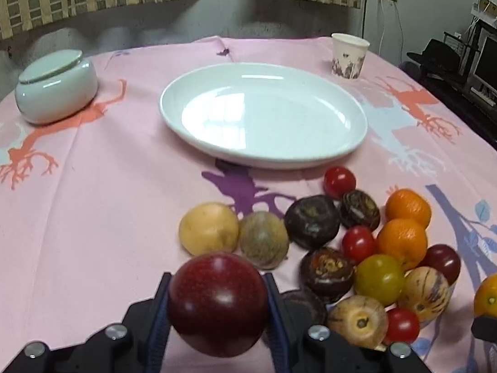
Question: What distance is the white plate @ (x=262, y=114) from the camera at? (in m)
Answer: 0.341 m

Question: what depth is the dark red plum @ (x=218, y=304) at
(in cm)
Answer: 8.9 cm

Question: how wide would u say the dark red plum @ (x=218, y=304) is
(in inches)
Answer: 1.4 in

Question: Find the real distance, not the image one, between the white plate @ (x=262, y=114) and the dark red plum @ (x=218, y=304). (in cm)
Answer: 29.9 cm

